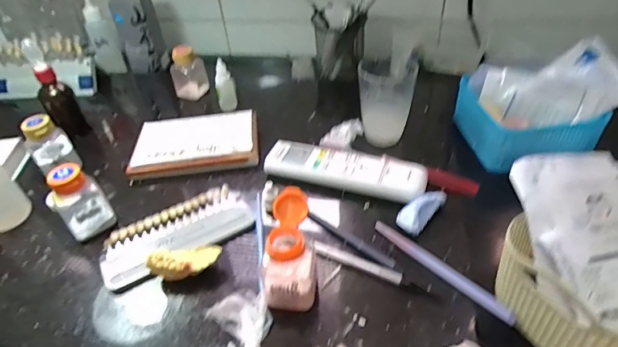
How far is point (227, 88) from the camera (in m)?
0.556
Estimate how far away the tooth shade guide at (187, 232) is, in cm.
40.2
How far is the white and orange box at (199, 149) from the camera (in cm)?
50.8
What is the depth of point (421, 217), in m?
0.383
